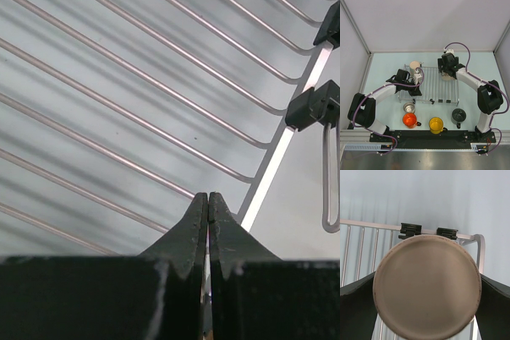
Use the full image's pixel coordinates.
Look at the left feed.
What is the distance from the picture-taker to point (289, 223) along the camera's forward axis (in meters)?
0.253

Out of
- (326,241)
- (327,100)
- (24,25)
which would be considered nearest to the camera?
(327,100)

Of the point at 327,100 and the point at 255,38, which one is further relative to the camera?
the point at 255,38

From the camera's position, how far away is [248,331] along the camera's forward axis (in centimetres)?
3.1

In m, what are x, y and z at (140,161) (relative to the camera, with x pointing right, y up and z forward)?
(-0.019, 0.006, 0.223)

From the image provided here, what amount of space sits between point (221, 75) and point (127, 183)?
0.098m

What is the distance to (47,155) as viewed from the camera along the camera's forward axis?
0.208 meters

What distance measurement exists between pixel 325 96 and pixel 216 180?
9.6 cm

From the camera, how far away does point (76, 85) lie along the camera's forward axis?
20.7 cm

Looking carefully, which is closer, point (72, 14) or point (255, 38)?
point (72, 14)

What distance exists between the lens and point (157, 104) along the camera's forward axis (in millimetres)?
227

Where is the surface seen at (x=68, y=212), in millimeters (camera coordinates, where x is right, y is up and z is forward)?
(-61, -26, 211)

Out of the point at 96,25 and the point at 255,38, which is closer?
the point at 96,25

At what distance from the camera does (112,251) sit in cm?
21.7

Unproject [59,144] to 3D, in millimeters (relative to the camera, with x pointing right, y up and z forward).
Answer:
(-66, 15, 210)

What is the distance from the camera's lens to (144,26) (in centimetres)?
21.7

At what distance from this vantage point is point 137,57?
0.733 feet

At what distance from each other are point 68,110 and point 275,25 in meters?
0.170

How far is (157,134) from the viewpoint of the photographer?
0.719 feet

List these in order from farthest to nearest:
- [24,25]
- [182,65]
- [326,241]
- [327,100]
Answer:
[326,241] → [182,65] → [24,25] → [327,100]

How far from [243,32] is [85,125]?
0.448 feet

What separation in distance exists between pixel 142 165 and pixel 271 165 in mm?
87

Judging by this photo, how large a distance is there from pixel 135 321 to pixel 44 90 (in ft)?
0.658
